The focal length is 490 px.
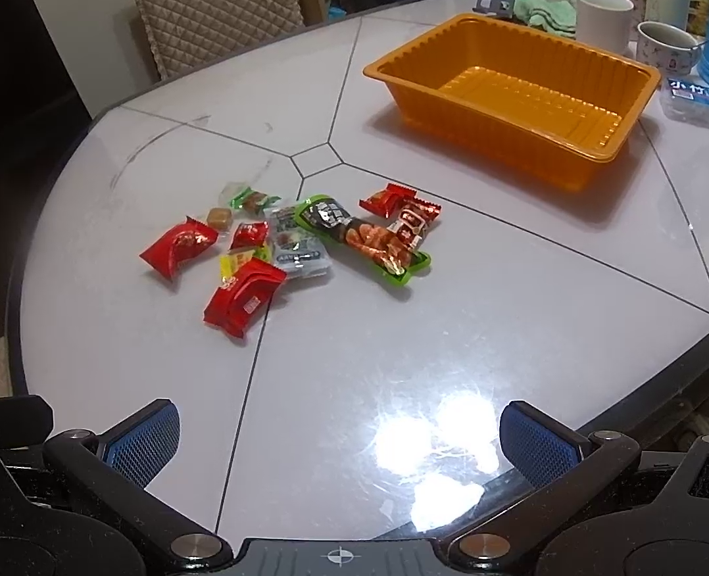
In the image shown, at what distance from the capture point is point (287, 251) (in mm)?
403

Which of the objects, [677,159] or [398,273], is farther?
[677,159]

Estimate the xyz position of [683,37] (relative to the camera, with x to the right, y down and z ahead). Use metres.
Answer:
(0.454, -0.341, 0.499)

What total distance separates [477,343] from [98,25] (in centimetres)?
152.4

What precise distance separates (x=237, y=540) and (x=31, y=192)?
88.33 inches

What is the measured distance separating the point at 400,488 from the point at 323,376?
10.1 centimetres

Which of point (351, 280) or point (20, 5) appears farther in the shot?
point (20, 5)

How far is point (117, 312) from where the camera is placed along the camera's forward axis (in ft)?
1.39

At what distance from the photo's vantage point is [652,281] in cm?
35.8

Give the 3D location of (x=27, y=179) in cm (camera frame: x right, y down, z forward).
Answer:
(-161.2, -53.9, 200.0)

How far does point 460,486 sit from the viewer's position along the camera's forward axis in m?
0.29

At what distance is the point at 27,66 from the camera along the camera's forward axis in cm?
222.6

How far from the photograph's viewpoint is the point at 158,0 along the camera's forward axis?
106.8 centimetres

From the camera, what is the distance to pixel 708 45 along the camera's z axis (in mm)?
505

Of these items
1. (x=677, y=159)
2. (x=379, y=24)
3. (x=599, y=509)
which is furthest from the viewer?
(x=379, y=24)

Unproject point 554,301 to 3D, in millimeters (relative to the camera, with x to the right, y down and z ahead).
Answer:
(157, 11, 364)

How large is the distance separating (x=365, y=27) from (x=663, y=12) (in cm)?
47.5

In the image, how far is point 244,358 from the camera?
375 mm

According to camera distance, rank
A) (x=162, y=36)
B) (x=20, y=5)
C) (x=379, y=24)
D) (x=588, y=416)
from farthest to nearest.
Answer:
(x=20, y=5), (x=162, y=36), (x=379, y=24), (x=588, y=416)

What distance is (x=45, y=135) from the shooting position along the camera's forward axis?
7.363 feet

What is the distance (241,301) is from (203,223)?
142 mm

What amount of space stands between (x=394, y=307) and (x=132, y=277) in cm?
26.0

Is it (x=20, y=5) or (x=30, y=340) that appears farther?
(x=20, y=5)
